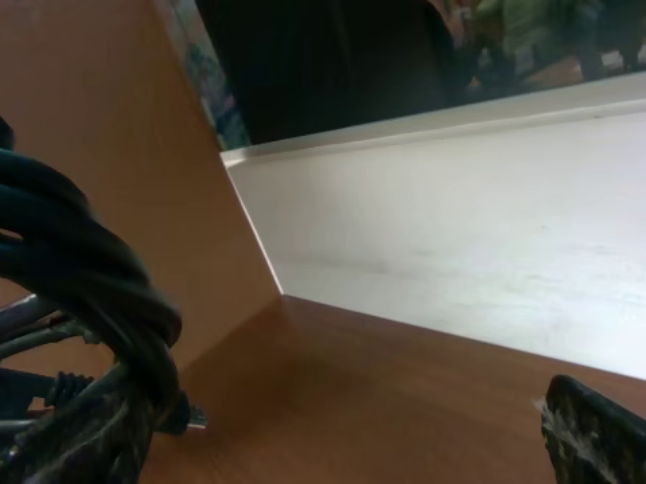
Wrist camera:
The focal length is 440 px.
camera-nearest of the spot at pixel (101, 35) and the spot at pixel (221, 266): spot at pixel (101, 35)
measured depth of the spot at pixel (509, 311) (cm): 66.6
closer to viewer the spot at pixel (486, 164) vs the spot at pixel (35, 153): spot at pixel (486, 164)
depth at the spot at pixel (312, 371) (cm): 83.7
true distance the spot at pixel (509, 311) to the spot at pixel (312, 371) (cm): 38.1
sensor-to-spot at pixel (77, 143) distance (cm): 84.4
